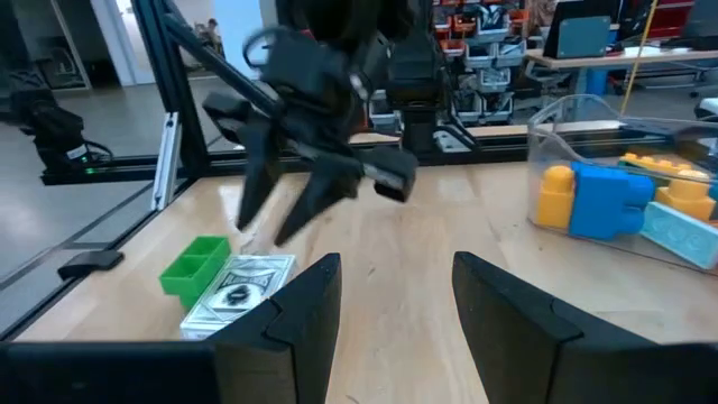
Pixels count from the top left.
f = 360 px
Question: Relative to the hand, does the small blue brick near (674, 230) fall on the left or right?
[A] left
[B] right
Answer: [B]

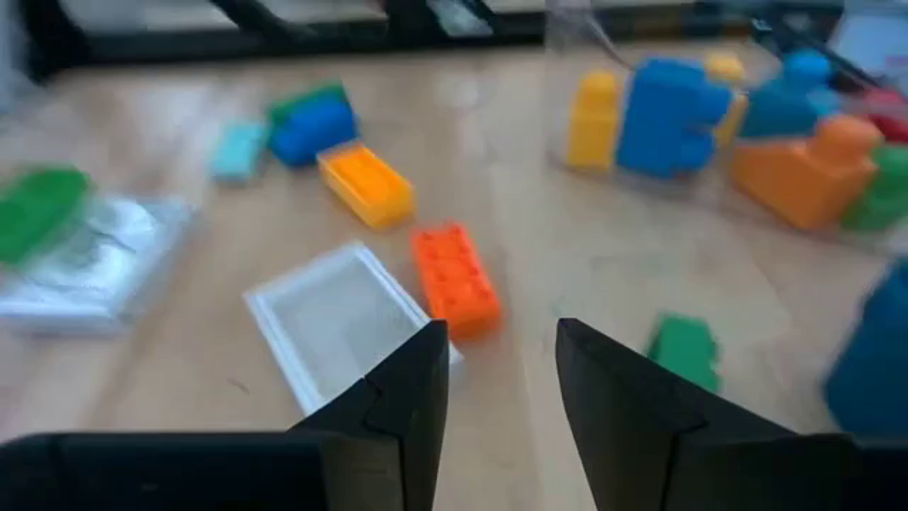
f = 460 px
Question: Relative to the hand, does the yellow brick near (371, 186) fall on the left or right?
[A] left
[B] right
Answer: [A]

